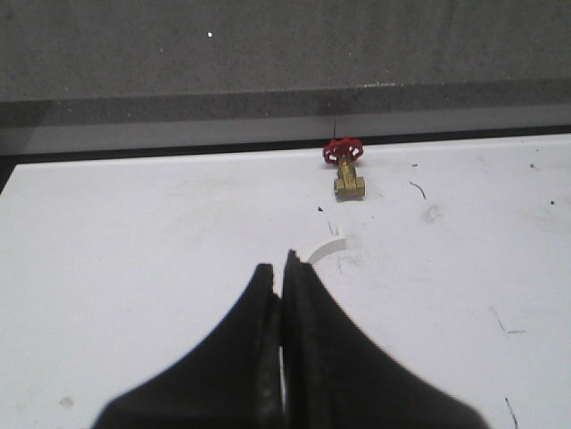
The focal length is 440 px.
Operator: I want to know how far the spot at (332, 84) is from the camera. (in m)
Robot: 0.530 meters.
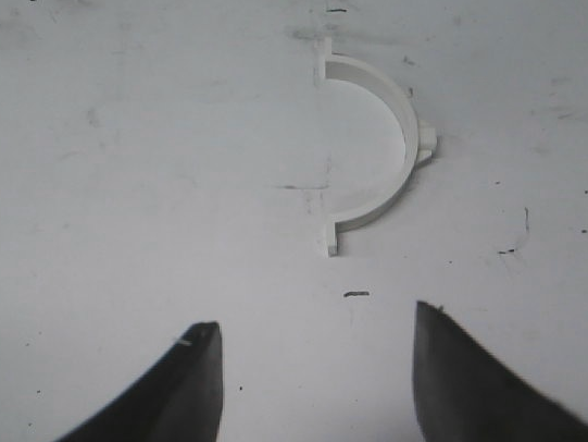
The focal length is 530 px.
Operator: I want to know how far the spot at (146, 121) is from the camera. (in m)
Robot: 0.377 meters.
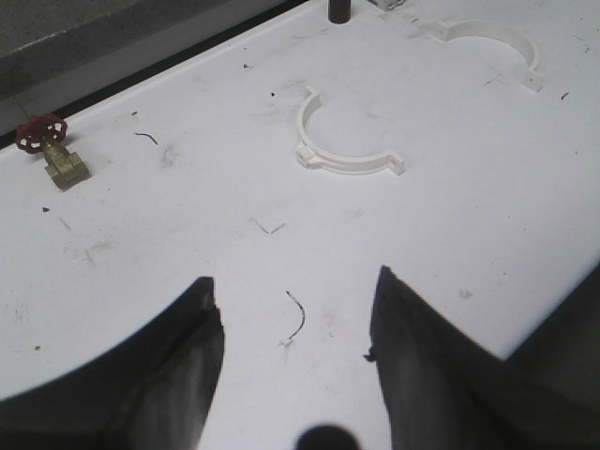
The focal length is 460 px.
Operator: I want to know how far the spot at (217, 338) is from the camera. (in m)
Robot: 0.113 meters.
